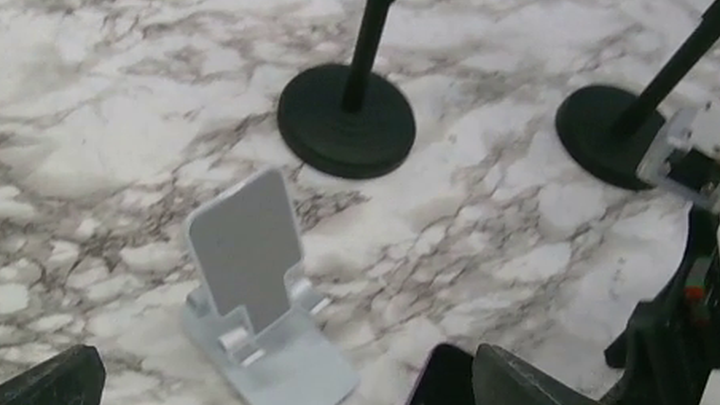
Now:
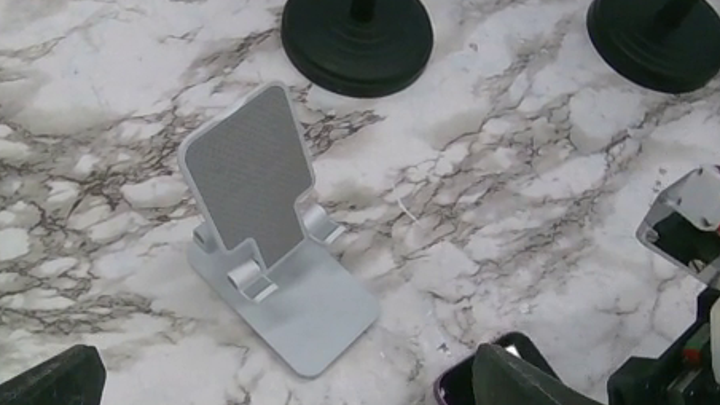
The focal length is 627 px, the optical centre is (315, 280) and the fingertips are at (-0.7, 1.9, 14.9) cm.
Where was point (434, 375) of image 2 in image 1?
out of view
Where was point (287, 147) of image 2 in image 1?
[281, 225]
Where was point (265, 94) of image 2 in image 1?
[264, 177]
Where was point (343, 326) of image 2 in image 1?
[323, 392]
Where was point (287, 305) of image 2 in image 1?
[271, 370]
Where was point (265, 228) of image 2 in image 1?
[256, 297]
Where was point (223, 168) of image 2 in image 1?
[223, 240]
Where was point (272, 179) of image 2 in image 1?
[266, 253]
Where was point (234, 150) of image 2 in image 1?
[234, 225]
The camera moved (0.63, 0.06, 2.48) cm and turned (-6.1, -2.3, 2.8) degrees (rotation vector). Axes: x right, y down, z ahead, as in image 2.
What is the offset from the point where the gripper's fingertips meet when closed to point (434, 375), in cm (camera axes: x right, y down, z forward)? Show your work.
Match in image 1: out of view, so can't triangulate
Depth by eye: about 37.0 cm
Right of the camera = (x - centre x) * depth / focal length = (434 - 315) * 37.0 / 627 = 7.0 cm
Down from the camera = (y - centre y) * depth / focal length = (375 - 280) * 37.0 / 627 = 5.6 cm
From the fingertips = (right, down, depth) - fingertips = (7.0, 5.6, 37.0) - (-0.7, 1.9, 14.9) = (7.7, 3.7, 22.1) cm
Is that point where the fingertips would close? no
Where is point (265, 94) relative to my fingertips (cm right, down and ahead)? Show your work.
Match in image 1: (264, 177)
Lens distortion: small
With the camera's turn undone = (264, 177) rotated by (6.1, 2.3, -2.8) degrees = (282, 109)
Shift in x = 282 - 265 = 17 px
Pixels from centre = 282 - 315 = -33 px
Depth = (focal length * move right - pixels from centre * move ahead) / shift = (627 * 0.63 - (-33) * 2.48) / 17 = (395.01 - (-81.84)) / 17 = 476.85 / 17 = 28.1 cm
Right of the camera = (x - centre x) * depth / focal length = (265 - 315) * 28.1 / 627 = -2.2 cm
Down from the camera = (y - centre y) * depth / focal length = (94 - 280) * 28.1 / 627 = -8.3 cm
From the fingertips = (right, down, depth) - fingertips = (-2.2, -8.3, 28.1) - (-0.7, 1.9, 14.9) = (-1.5, -10.2, 13.2) cm
Is that point where the fingertips would close? no
